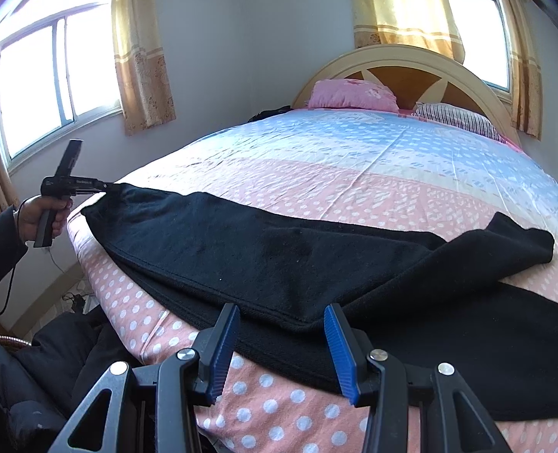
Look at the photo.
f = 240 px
Measure how far point (x=213, y=63) and the pants @ (x=278, y=253) are from each other. Reply in plain English.
=> Looks like 2.10 meters.
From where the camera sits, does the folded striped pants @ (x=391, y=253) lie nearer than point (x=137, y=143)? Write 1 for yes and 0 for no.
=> I don't see any folded striped pants in this image.
